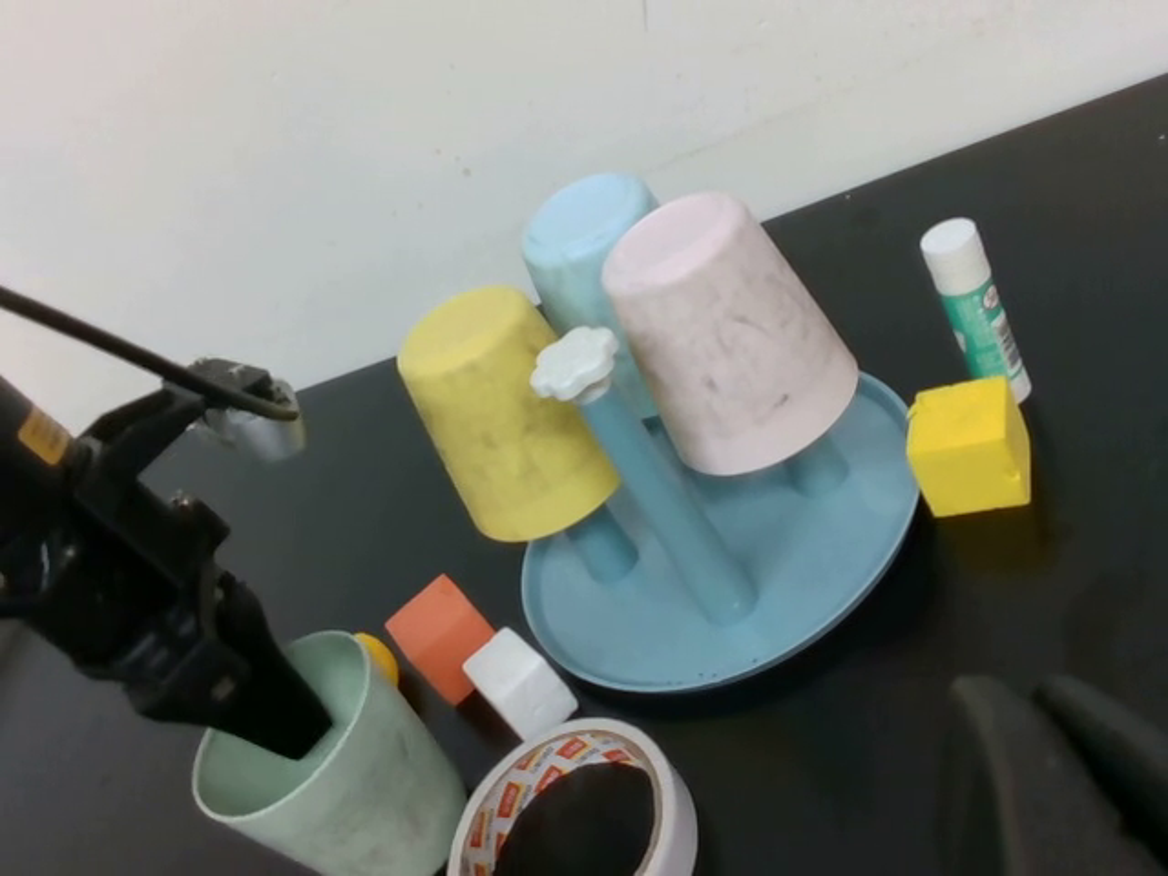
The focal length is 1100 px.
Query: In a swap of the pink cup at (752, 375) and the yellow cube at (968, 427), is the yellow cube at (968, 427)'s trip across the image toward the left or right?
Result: left
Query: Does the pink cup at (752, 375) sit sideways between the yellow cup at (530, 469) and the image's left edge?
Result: no
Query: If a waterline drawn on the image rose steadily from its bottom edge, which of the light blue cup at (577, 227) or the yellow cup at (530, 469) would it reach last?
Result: the light blue cup
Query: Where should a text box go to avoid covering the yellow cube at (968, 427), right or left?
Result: left
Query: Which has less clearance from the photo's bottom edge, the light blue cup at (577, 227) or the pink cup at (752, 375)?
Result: the pink cup
